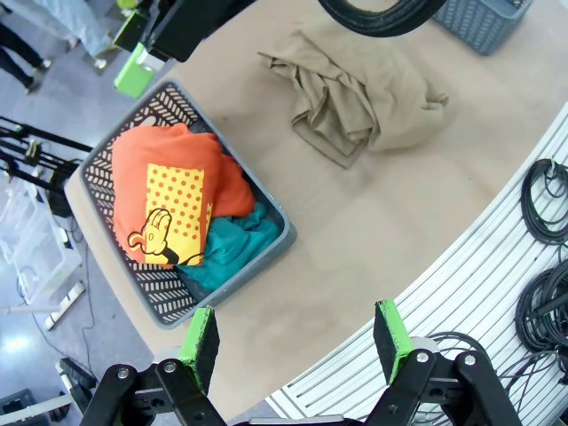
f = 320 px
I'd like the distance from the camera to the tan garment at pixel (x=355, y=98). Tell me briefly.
The range from the camera to the tan garment at pixel (x=355, y=98) is 458 millimeters.
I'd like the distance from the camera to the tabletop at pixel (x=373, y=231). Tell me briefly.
The range from the camera to the tabletop at pixel (x=373, y=231) is 467 millimeters.
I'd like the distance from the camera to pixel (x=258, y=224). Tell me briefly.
The range from the camera to pixel (x=258, y=224) is 487 millimeters.
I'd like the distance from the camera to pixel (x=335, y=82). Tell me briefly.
The range from the camera to pixel (x=335, y=82) is 471 millimeters.
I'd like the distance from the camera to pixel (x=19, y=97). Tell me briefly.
The range from the camera to pixel (x=19, y=97) is 2029 millimeters.
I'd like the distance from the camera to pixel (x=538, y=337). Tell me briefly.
The range from the camera to pixel (x=538, y=337) is 479 millimeters.
